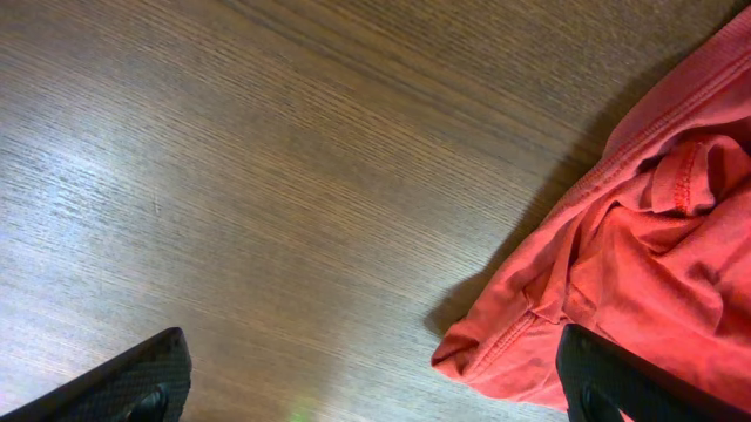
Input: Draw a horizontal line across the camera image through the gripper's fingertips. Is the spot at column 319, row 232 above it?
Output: Yes
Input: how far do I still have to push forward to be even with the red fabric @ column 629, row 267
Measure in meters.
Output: Around 0.097 m
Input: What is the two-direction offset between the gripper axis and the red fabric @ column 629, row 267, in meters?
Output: Right 0.135 m and down 0.043 m
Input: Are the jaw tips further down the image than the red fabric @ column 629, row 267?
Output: Yes
